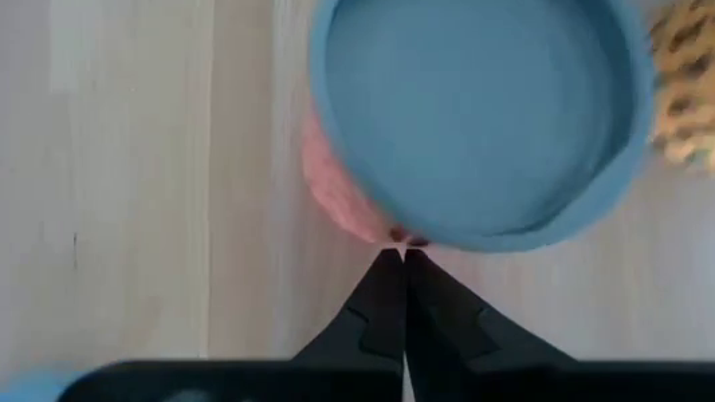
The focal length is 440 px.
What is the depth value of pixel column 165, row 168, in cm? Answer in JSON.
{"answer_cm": 25.9}
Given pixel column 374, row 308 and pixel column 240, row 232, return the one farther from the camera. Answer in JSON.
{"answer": "pixel column 240, row 232"}
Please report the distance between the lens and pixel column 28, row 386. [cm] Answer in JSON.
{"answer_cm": 21.3}
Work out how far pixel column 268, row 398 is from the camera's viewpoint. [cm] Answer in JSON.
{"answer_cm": 3.3}
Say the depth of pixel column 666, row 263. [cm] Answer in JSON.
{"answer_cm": 23.4}
